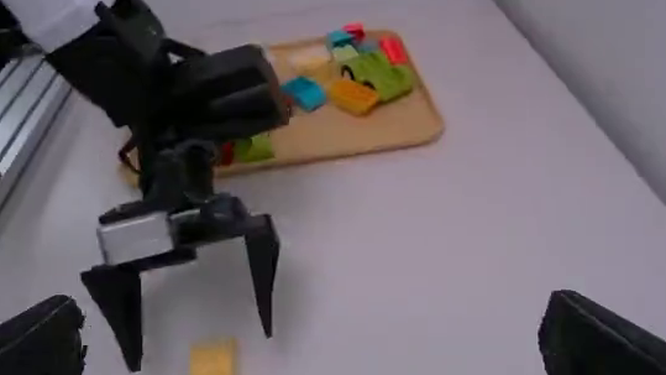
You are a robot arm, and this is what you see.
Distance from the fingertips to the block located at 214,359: 12.0 in.
